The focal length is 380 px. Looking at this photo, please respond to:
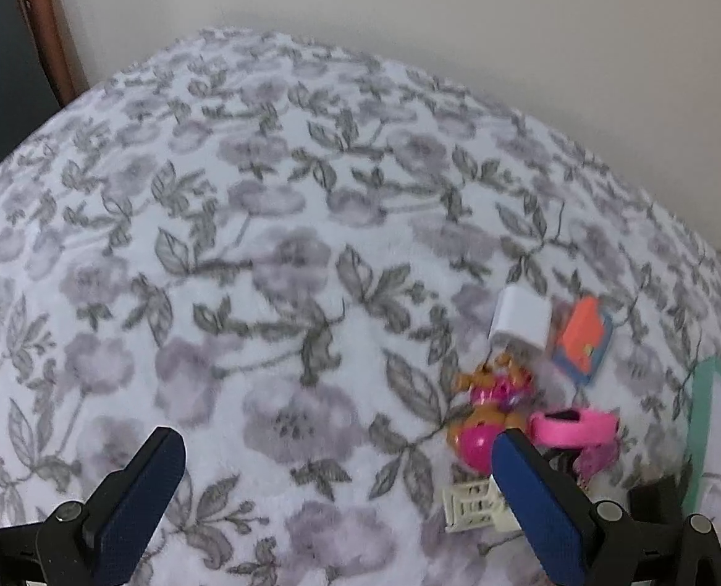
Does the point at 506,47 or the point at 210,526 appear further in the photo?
the point at 506,47

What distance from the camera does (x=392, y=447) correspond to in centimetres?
22.5

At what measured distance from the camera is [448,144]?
38.9 centimetres

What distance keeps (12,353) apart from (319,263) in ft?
0.923

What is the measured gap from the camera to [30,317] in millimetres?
239

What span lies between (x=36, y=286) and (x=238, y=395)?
0.230 meters

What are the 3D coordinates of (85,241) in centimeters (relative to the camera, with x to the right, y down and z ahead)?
(-25.3, -5.4, 28.4)

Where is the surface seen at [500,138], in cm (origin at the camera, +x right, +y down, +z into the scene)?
(16.9, -18.8, 41.1)

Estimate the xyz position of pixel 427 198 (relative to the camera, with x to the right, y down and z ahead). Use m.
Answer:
(0.062, -0.088, 0.340)

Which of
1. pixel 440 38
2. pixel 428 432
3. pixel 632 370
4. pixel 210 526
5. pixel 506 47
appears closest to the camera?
pixel 210 526

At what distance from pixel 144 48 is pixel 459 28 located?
77.7cm

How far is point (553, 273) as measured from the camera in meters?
0.313

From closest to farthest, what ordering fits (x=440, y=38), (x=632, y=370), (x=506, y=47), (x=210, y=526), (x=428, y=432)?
(x=210, y=526)
(x=428, y=432)
(x=632, y=370)
(x=506, y=47)
(x=440, y=38)

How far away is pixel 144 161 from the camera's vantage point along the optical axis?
13.46 inches

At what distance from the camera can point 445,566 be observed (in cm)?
18.7

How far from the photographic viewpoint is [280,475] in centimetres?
20.9

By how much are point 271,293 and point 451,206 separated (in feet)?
0.597

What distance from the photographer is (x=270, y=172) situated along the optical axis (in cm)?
34.0

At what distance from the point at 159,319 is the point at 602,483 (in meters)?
0.358

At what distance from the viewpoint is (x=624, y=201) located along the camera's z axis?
1.279 ft

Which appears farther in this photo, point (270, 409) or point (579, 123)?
point (579, 123)

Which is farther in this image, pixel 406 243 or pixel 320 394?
pixel 406 243

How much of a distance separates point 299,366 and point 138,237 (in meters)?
0.186
